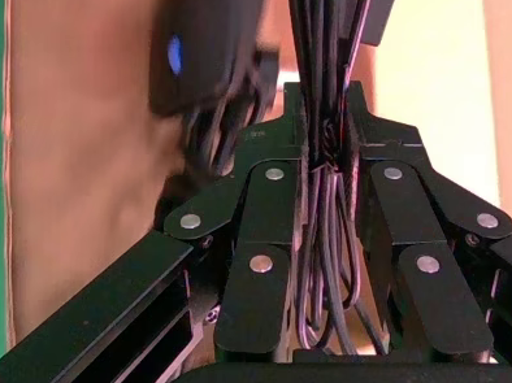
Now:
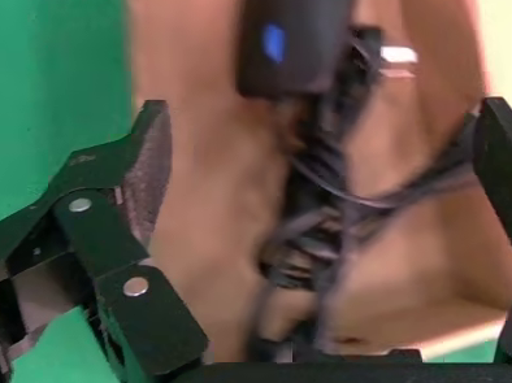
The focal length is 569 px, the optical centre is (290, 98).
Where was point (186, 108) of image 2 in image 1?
[73, 116]
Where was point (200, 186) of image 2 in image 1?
[79, 198]
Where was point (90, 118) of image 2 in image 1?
out of view
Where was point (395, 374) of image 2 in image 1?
on the gripper
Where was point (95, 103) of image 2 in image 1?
out of view
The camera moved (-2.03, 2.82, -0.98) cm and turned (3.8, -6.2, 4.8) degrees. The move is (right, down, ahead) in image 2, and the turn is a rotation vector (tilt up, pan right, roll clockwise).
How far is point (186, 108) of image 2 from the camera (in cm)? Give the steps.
Same point in image 1: (73, 116)
Lens distortion: small
With the camera's turn undone = (73, 116) rotated by (-3.8, 6.2, -4.8) degrees = (144, 168)
Parallax in y = 168 − 108 = 60 px
Pixels from centre = 168 − 98 = 70 px
Depth = (focal length × move down − pixels from centre × move ahead) ÷ parallax = (569 × 2.82 − 70 × (-0.98)) ÷ 60 = (1604.58 − (-68.6)) ÷ 60 = 1673.18 ÷ 60 = 27.9 cm
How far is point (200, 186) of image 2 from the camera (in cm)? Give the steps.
Same point in image 1: (79, 198)
Lens distortion: small
With the camera's turn undone = (79, 198) rotated by (-3.8, 6.2, -4.8) degrees = (154, 248)
Parallax in y = 248 − 186 = 62 px
Pixels from centre = 248 − 98 = 150 px
Depth = (focal length × move down − pixels from centre × move ahead) ÷ parallax = (569 × 2.82 − 150 × (-0.98)) ÷ 62 = (1604.58 − (-147)) ÷ 62 = 1751.58 ÷ 62 = 28.3 cm
